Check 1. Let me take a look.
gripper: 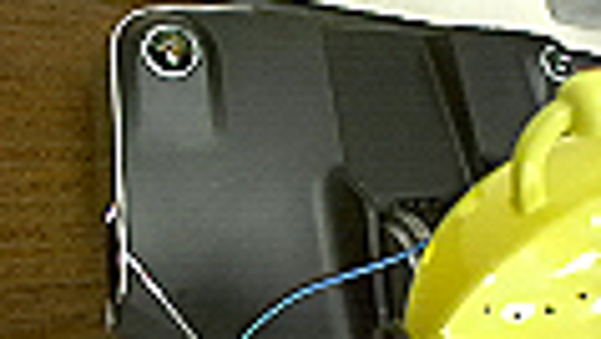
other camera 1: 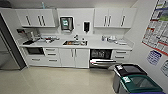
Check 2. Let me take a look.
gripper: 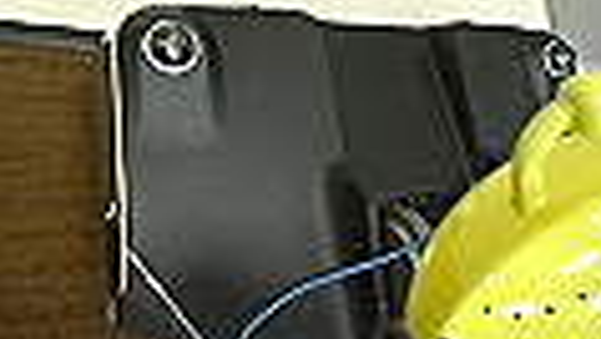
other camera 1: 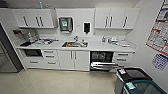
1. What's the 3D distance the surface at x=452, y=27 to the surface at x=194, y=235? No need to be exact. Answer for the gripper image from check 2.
about 17 inches
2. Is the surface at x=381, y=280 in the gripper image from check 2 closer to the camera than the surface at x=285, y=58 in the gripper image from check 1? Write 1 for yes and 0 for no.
1
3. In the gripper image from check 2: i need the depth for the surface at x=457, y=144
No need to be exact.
about 23 inches
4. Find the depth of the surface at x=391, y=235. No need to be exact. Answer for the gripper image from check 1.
about 17 inches
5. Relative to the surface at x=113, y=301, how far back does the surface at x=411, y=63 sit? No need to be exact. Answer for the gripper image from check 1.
about 7 inches
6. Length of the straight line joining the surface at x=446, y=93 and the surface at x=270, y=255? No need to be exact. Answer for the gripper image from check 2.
about 13 inches
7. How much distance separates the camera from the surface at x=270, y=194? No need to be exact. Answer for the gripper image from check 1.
about 19 inches
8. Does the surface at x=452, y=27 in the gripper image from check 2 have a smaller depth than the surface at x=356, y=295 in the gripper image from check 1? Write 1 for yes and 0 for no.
0
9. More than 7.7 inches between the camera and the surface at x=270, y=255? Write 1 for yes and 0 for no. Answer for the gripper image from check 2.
1
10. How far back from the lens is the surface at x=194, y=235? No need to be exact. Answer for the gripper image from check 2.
about 17 inches
